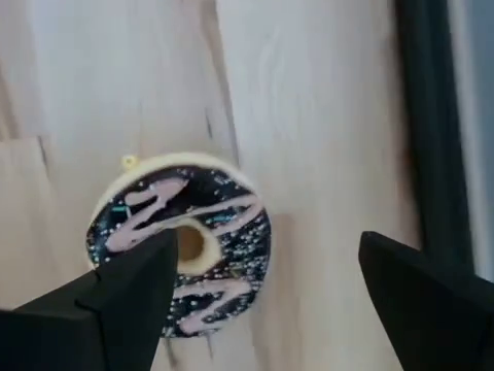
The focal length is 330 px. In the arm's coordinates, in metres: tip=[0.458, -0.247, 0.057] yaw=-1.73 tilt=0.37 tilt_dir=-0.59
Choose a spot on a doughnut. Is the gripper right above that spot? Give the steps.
Doughnut: at (184, 192)
Where the gripper would land: (252, 229)
Gap right in the picture ≈ -0.028 m
Gap up in the picture ≈ 0.016 m
Picture right, in the arm's axes = (cos(yaw), sin(yaw)) = (cos(-1.73), sin(-1.73)) = (-0.159, -0.987)
Picture up, in the arm's axes = (-sin(yaw), cos(yaw)) = (0.987, -0.159)
Move = gap right × picture right + gap up × picture up = -0.028 × (-0.159, -0.987) + 0.016 × (0.987, -0.159) = (0.020, 0.025) m
Target = tip + move = (0.458, -0.247) + (0.020, 0.025) = (0.478, -0.222) m
Distance to move = √(0.020² + 0.025²) = 0.032 m
Lined up (within 0.02 m)? 0.032 ≥ 0.02, so no
